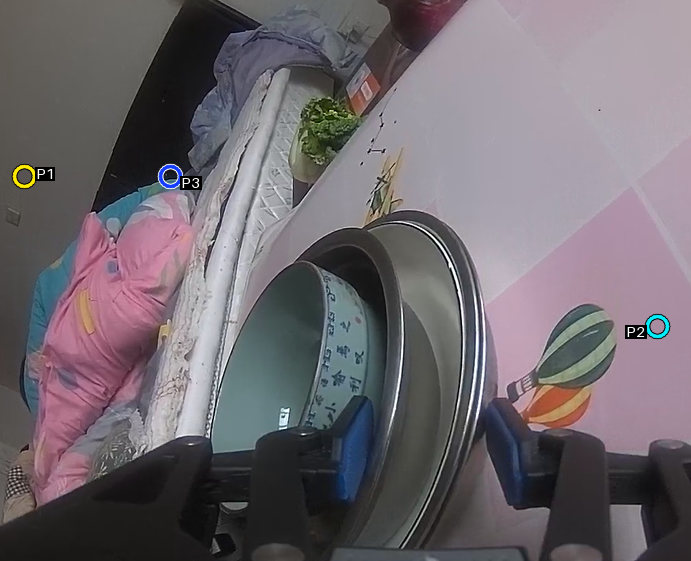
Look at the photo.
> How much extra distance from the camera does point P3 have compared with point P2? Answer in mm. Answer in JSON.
{"answer_mm": 1886}
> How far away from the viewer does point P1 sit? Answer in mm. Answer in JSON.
{"answer_mm": 2109}
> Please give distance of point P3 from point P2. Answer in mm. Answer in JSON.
{"answer_mm": 2113}
